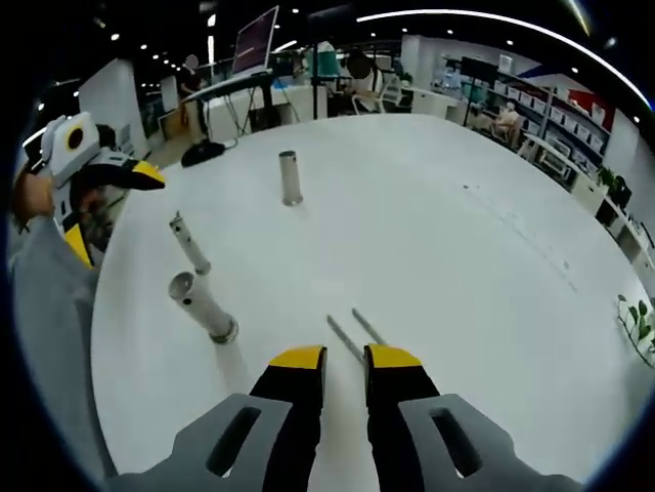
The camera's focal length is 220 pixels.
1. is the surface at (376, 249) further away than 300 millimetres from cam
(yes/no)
no
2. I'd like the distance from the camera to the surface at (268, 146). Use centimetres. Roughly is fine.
41 centimetres
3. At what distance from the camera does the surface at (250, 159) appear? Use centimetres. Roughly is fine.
36 centimetres
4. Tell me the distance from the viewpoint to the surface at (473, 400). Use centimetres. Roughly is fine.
11 centimetres
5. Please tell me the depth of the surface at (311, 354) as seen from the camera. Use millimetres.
98 millimetres
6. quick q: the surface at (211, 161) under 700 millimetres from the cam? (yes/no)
yes
